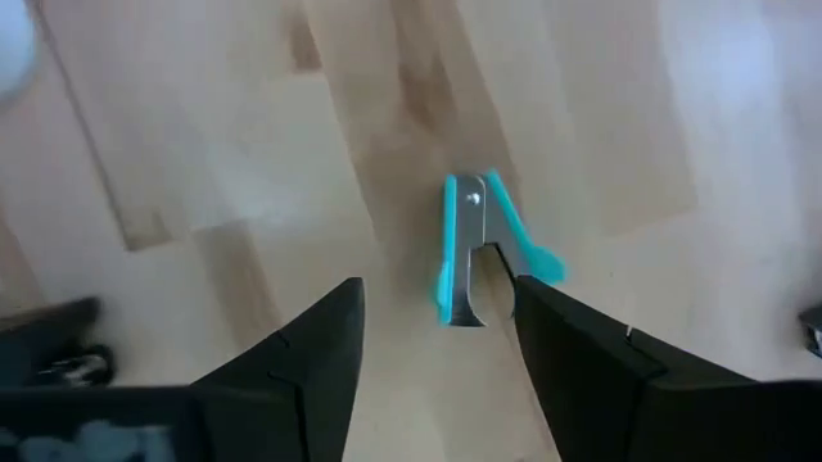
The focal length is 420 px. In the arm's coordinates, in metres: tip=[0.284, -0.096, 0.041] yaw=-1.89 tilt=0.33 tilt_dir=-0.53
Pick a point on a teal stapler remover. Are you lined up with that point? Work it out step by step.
Teal stapler remover: pixel (463, 231)
Going straight down, the gripper lands at: (426, 269)
Error right in the picture: about 0.013 m
Error up in the picture: about 0.016 m
Picture right, in the arm's axes = (cos(yaw), sin(yaw)) = (cos(-1.89), sin(-1.89)) = (-0.314, -0.949)
Picture up, in the arm's axes = (-sin(yaw), cos(yaw)) = (0.949, -0.314)
Move = error right * picture right + error up * picture up = 0.013 * (-0.314, -0.949) + 0.016 * (0.949, -0.314) = (0.011, -0.017) m
Target = tip + move = (0.284, -0.096) + (0.011, -0.017) = (0.295, -0.113) m
Length of the move = sqrt(0.011^2 + (-0.017)^2) = 0.02025 m
Lined up (within 0.02 m)? 0.02025 >= 0.02, so no
